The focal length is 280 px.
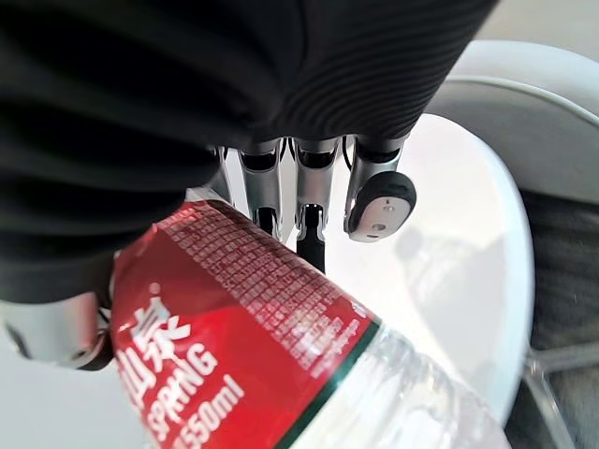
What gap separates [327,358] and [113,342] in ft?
0.196

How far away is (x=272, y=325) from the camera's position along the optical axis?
7.3 cm

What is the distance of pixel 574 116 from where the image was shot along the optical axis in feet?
0.961

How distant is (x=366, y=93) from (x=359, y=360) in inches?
2.52

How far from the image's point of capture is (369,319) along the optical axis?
78 mm

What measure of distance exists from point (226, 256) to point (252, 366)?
3.1 cm

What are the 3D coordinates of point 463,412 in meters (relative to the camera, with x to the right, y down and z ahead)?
(0.046, 0.047, 0.074)

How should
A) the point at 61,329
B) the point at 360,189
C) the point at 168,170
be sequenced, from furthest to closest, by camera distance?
1. the point at 360,189
2. the point at 61,329
3. the point at 168,170

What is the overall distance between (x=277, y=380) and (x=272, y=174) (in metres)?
0.084

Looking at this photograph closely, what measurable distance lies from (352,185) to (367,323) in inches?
2.31

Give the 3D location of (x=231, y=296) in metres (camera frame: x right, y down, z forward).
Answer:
(-0.016, 0.016, 0.077)

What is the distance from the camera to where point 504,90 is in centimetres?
30.4

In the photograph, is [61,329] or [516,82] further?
[516,82]

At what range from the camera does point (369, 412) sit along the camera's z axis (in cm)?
6.7

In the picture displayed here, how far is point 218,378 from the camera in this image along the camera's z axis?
68 mm

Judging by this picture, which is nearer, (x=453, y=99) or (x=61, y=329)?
(x=61, y=329)

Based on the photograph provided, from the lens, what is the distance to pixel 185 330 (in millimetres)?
73

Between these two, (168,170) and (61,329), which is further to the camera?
(61,329)

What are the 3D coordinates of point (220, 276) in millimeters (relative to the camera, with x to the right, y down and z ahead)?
(-20, 12, 80)

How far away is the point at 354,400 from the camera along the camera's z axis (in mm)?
67

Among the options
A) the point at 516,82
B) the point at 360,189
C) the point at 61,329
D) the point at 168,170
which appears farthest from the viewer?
the point at 516,82

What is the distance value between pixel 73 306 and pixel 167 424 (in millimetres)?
39

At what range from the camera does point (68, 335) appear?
0.079 m
